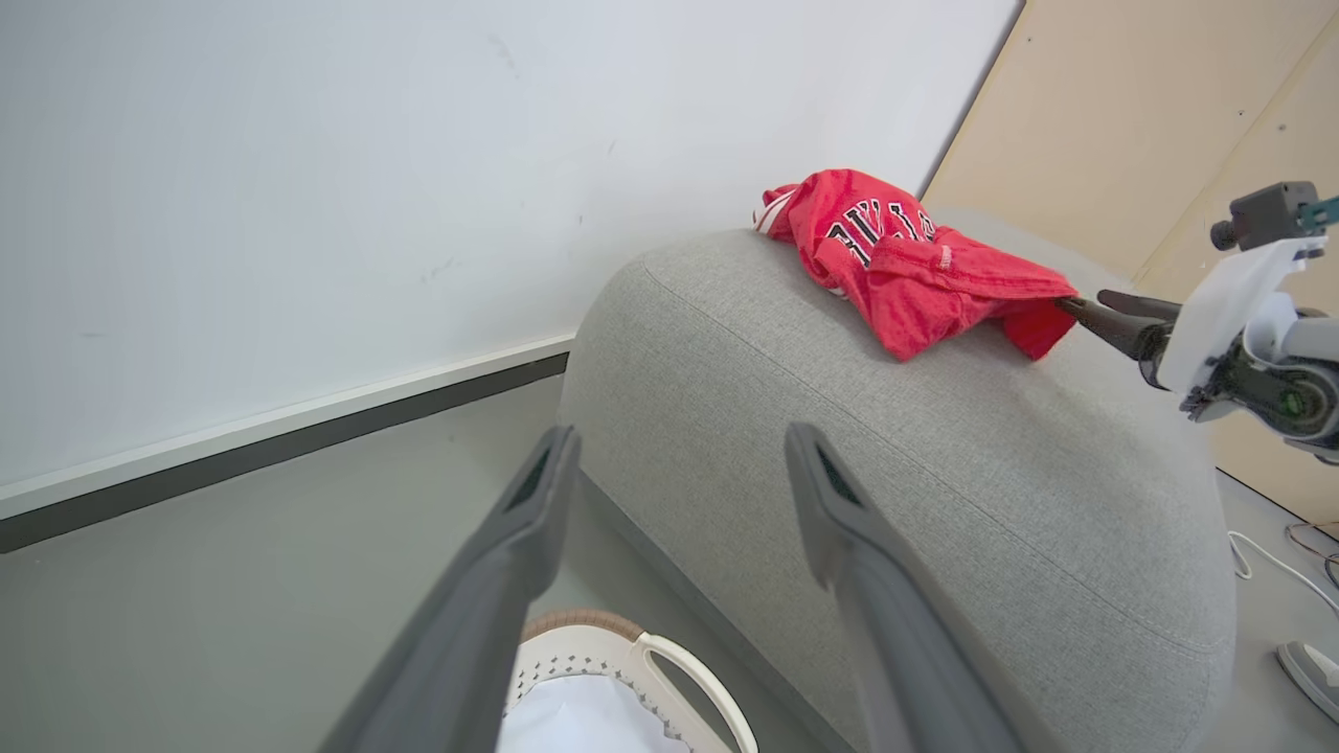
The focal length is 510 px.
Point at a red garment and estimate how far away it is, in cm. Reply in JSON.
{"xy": [927, 280], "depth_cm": 39.2}
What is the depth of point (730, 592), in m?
0.450
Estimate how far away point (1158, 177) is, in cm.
129.1
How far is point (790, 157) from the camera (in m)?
0.968
